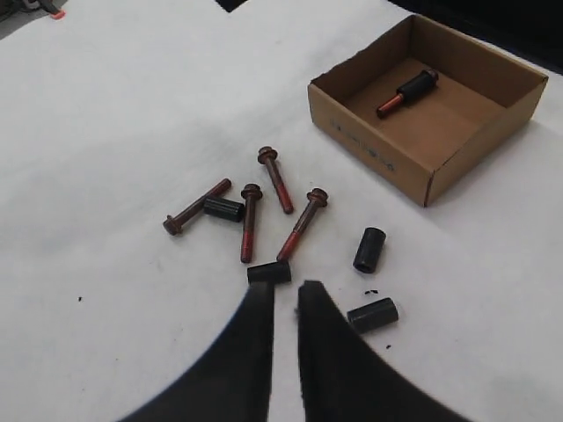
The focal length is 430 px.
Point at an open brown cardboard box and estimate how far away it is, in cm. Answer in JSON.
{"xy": [369, 145], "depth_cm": 38.0}
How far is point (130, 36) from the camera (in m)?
0.57
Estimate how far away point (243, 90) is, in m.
0.49
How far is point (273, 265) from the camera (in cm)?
34.4
